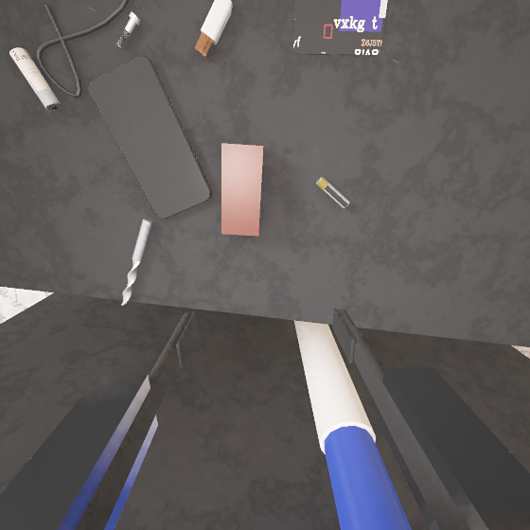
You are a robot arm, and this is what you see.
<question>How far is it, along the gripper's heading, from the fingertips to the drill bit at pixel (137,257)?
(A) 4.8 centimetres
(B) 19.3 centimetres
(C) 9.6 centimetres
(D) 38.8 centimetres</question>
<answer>B</answer>
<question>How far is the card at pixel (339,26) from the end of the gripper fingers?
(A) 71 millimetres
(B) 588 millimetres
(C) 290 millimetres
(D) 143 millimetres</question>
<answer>C</answer>
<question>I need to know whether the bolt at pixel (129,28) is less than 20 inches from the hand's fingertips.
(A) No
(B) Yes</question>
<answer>B</answer>
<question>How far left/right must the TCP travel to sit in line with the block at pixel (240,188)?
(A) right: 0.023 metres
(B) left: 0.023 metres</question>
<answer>B</answer>
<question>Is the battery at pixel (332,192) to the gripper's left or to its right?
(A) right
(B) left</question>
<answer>A</answer>
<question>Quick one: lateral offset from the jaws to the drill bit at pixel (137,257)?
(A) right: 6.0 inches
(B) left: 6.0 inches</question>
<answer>B</answer>
